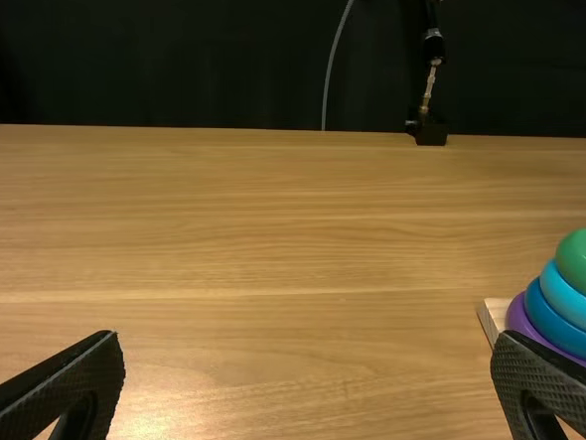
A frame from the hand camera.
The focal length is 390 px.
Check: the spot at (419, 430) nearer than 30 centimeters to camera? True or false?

true

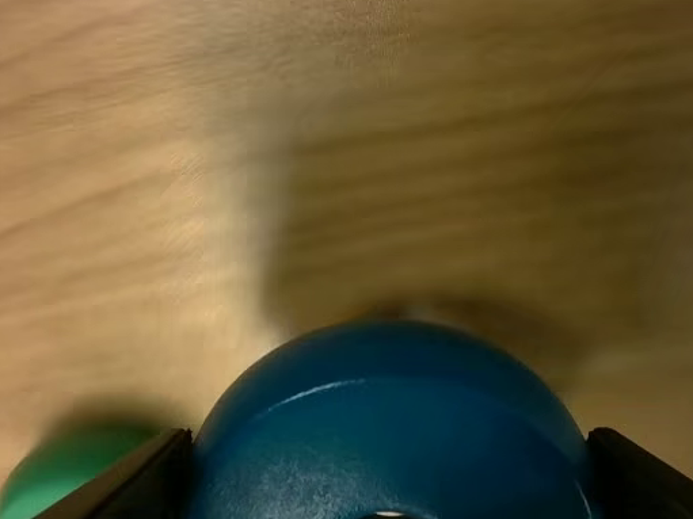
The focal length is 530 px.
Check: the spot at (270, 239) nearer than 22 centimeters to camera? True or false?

true

